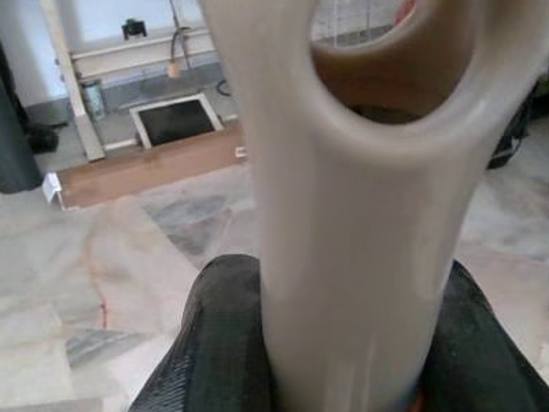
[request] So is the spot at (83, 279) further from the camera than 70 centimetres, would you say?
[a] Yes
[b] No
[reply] a
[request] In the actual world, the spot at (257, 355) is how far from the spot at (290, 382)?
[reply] 0.5 centimetres
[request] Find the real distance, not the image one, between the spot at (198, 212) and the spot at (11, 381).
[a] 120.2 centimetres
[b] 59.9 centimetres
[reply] b
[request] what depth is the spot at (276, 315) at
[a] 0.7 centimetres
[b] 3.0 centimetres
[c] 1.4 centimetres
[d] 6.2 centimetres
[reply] d
